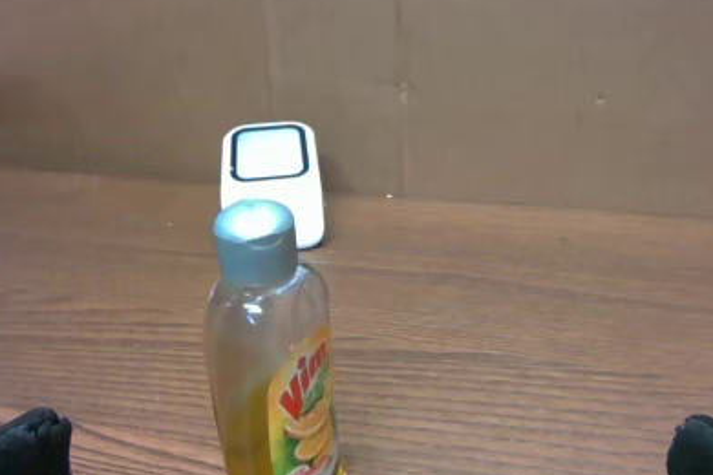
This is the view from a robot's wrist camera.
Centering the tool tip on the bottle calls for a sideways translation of five centimetres to the left.
